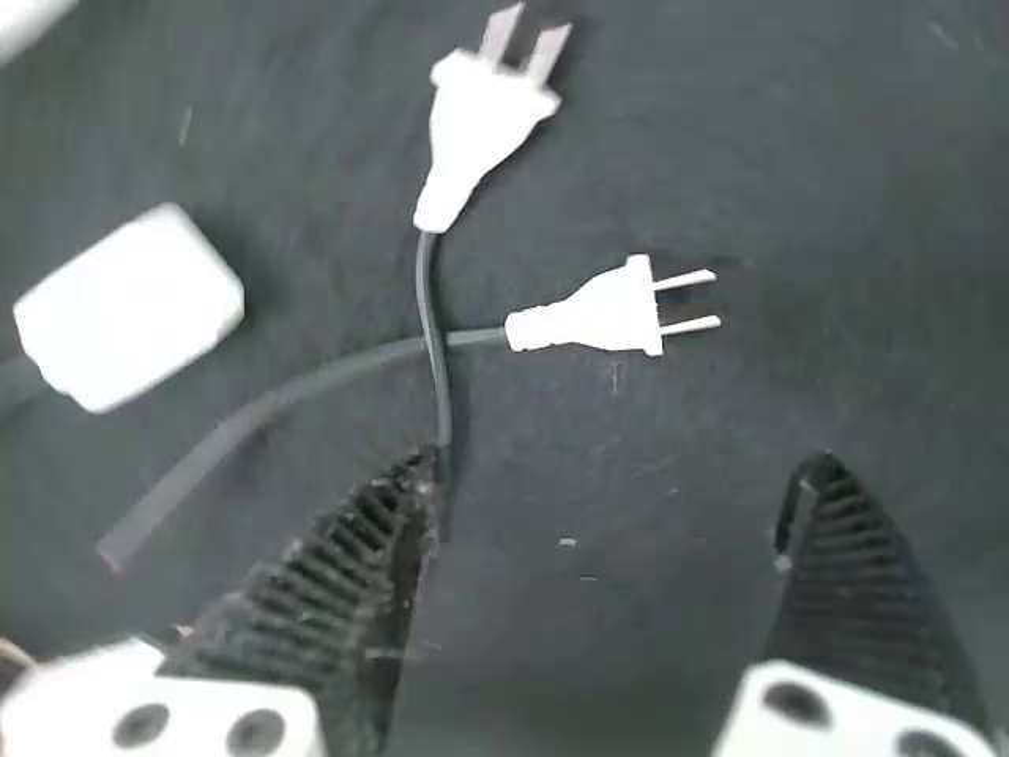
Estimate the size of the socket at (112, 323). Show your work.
Actual size: about 5.4 cm
Opposite edges: (41, 371), (218, 253)
Size in the image = sqrt((218 - 41)^2 + (371 - 253)^2) = 213 px
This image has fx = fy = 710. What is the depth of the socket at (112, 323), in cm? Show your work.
Depth = focal length * actual size / size in the image = 710 * 5.4 / 213 = 18.0 cm
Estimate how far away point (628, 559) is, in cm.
22.2
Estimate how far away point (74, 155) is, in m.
0.170
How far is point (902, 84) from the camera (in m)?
0.160
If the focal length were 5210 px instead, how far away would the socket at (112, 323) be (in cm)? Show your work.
Depth = focal length * actual size / size in the image = 5210 * 5.4 / 213 = 132.1 cm
